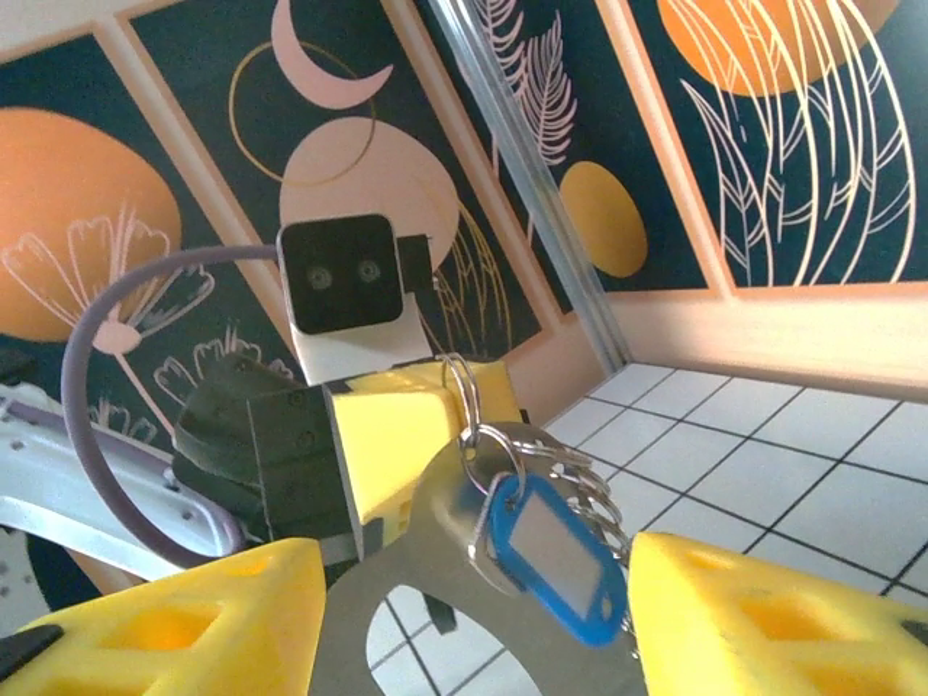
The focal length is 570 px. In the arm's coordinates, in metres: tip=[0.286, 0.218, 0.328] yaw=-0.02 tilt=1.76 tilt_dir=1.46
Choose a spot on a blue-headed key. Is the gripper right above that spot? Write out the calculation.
Blue-headed key: at (556, 556)
Spot straight below the gripper: below the image
Gap right in the image ~ 0.010 m
Gap up in the image ~ 0.018 m
Image right, in the arm's axes = (cos(yaw), sin(yaw)) = (cos(-0.02), sin(-0.02)) = (1.000, -0.020)
Image up, in the arm's axes = (-sin(yaw), cos(yaw)) = (0.020, 1.000)
Move = gap right * image right + gap up * image up = 0.010 * (1.000, -0.020) + 0.018 * (0.020, 1.000) = (0.010, 0.018) m
Goal = tip + move = (0.286, 0.218) + (0.010, 0.018) = (0.296, 0.236) m
Distance to move = sqrt(0.010**2 + 0.018**2) = 0.021 m
Lined up (within 0.02 m)? 0.021 >= 0.02, so no
